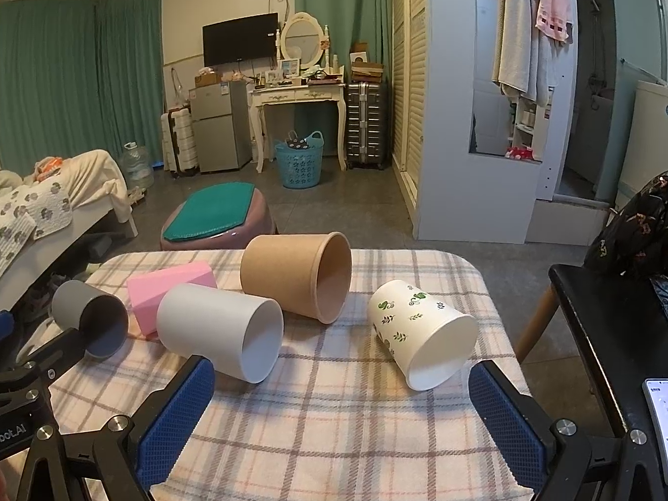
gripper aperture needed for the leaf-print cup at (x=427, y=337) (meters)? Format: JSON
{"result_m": 0.060}
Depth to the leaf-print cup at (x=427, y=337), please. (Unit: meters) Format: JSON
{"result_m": 0.199}
